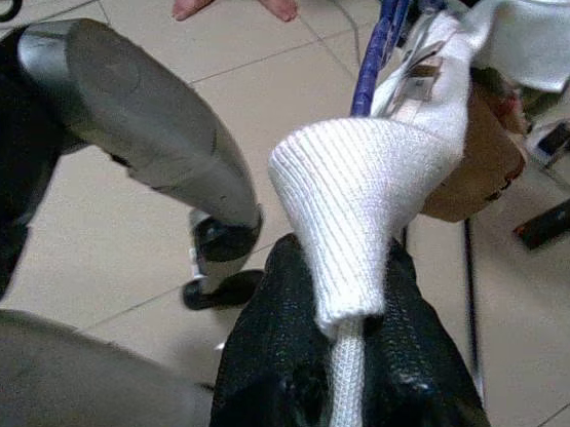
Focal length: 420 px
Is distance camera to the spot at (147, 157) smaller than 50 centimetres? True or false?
True
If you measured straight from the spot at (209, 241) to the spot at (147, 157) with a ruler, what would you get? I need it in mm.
216 millimetres
